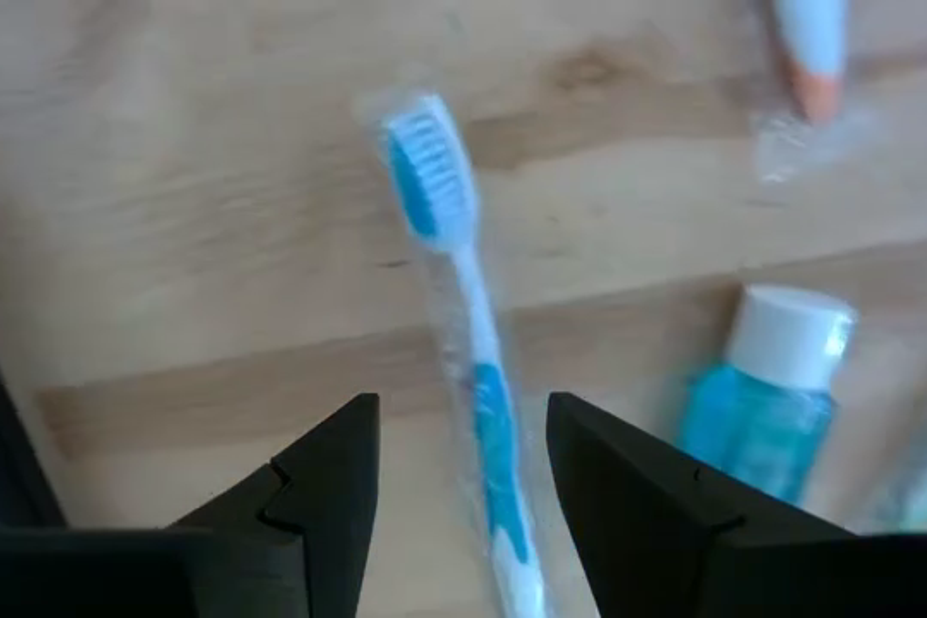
Two claims: the wrapped blue toothbrush at (460, 351) is to the left of the small blue tube at (757, 387), or the wrapped blue toothbrush at (460, 351) is to the right of the small blue tube at (757, 387), from the camera's view. Which direction appears in the false claim: right or left? Format: JSON
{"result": "right"}

Moving a pointer rightward across the image, is the small blue tube at (757, 387) reached after the wrapped blue toothbrush at (460, 351)? Format: JSON
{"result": "yes"}

